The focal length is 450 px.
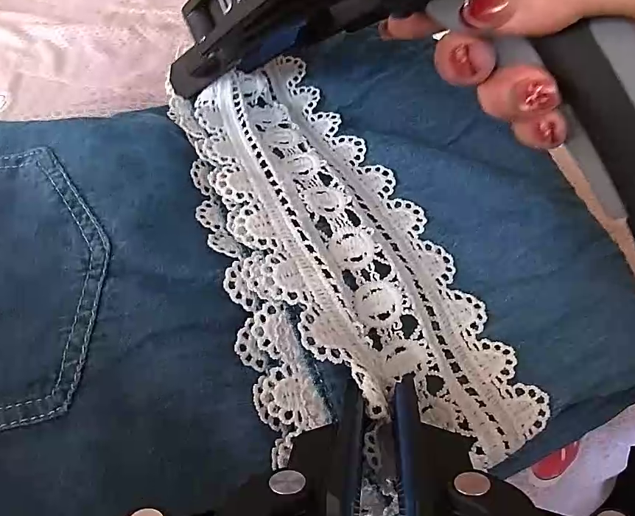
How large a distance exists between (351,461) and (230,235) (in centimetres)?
8.7

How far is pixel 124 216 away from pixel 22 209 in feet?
0.123

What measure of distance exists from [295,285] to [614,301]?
0.119 meters

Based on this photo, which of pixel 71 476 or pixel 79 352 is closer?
pixel 71 476

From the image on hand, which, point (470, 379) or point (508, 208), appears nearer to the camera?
point (470, 379)

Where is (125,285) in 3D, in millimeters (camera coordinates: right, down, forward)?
(-59, 8, 129)

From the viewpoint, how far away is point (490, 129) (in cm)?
18.3

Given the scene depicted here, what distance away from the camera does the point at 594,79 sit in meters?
0.094

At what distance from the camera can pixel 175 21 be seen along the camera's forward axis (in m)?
0.306

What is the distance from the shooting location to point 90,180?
0.141 m

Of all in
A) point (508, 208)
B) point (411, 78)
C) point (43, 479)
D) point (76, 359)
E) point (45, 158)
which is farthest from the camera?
point (411, 78)

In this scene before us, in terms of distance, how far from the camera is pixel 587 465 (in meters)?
0.156

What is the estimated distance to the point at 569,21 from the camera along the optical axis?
0.087m

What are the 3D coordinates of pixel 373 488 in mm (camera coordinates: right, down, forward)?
(13, 60, 107)

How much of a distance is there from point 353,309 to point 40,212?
0.353 feet

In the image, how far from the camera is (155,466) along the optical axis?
0.101 metres

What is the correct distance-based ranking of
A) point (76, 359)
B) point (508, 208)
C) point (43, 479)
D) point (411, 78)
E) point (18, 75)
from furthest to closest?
point (18, 75) → point (411, 78) → point (508, 208) → point (76, 359) → point (43, 479)

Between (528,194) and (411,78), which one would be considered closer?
(528,194)

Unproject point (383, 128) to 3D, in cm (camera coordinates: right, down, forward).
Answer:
(2.7, -5.5, 18.5)

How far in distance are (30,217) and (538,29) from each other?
15.8 cm

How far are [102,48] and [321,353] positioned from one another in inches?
10.68

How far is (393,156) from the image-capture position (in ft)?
0.574

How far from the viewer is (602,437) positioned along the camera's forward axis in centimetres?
16.2
